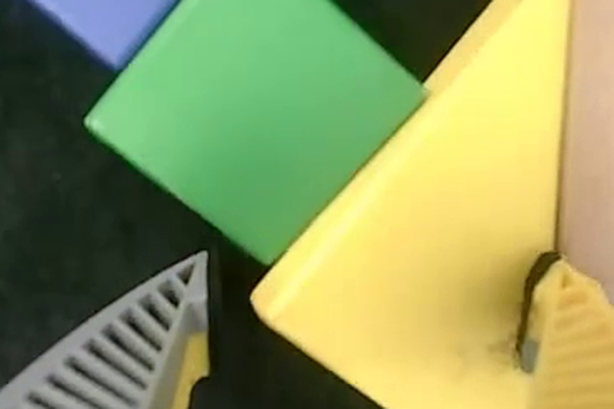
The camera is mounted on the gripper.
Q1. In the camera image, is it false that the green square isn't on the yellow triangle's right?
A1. No.

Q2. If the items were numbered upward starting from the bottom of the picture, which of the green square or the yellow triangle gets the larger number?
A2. The green square.

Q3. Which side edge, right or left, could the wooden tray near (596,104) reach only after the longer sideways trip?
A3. Left.

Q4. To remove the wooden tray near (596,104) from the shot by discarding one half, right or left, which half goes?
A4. Right.

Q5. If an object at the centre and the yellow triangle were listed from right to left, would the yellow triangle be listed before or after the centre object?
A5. Before.

